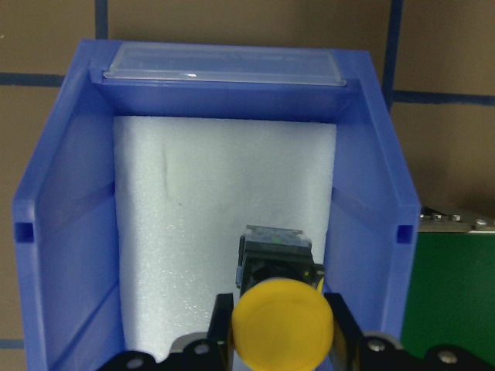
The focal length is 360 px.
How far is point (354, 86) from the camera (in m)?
0.241
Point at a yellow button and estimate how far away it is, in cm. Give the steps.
Pixel: (282, 318)
Edge pixels: (232, 325), (332, 325)
Apparent size = 332 - 232 = 100 px
Actual size ~ 3.6 cm
Distance = focal length * actual size / apparent size = 360 * 3.6 / 100 = 13.0 cm
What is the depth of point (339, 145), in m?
0.275
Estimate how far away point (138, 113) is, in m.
0.270
